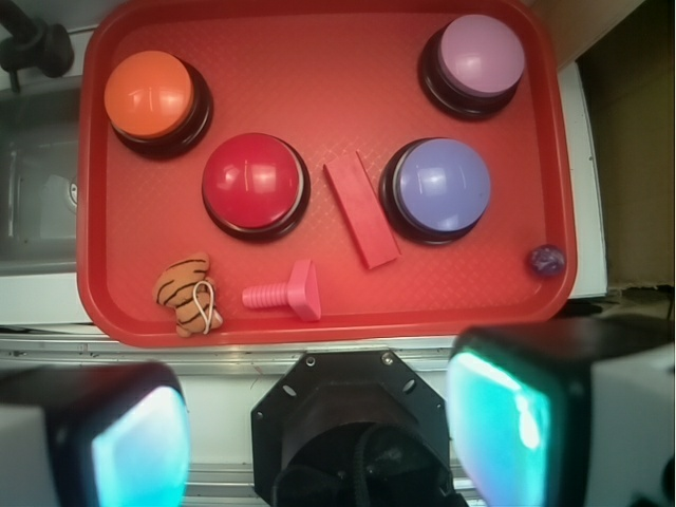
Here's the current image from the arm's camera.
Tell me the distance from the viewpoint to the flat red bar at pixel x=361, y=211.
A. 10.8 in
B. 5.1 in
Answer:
A
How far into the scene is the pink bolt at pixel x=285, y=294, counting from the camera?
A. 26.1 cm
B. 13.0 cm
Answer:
A
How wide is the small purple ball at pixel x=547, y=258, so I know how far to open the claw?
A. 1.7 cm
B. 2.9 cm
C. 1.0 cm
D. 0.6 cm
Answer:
B
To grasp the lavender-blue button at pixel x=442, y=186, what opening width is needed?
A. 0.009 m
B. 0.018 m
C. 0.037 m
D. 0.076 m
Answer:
D
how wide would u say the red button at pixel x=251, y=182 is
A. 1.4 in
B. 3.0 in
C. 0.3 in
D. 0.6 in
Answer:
B
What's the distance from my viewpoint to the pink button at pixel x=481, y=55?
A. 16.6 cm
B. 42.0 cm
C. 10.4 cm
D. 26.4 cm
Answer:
D
